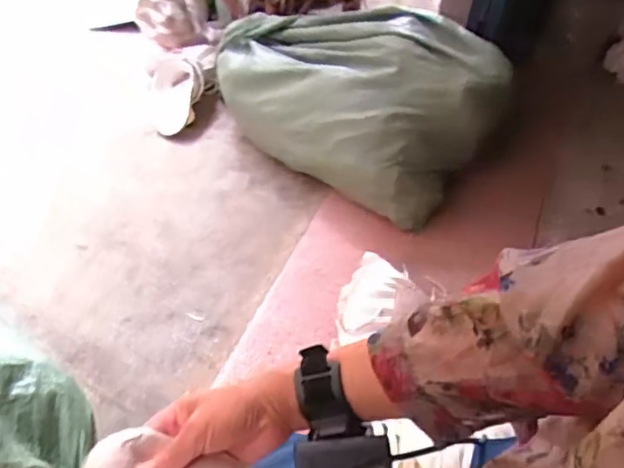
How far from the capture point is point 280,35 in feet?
4.642

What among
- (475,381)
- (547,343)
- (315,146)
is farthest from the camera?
(315,146)

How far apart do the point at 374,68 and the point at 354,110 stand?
11.0 centimetres

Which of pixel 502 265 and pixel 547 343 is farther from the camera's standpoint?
pixel 502 265

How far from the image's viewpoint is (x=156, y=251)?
4.113ft

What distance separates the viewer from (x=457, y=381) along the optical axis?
1.118 ft

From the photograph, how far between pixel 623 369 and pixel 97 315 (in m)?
1.049

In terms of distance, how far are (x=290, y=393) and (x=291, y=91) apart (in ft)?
3.318

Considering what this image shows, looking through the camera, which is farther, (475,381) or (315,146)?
(315,146)

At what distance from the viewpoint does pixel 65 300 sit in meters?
1.197

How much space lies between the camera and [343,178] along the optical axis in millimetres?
1278

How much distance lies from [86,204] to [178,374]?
0.636 m

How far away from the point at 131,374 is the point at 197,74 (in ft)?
3.031

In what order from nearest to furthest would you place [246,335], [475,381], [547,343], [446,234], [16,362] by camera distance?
[547,343] → [475,381] → [16,362] → [246,335] → [446,234]

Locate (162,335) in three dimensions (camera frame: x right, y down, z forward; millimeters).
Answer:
(-309, 210, 1115)

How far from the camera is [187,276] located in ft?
4.045

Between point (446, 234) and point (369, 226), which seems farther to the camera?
point (446, 234)

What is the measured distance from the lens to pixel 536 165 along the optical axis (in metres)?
1.519

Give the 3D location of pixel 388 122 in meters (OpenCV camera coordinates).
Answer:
(0.167, -0.242, 1.185)

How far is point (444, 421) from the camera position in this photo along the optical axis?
371 mm

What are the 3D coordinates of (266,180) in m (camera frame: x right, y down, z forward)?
(-0.128, -0.150, 1.524)

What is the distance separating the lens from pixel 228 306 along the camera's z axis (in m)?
1.194

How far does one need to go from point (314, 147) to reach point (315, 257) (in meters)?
0.253
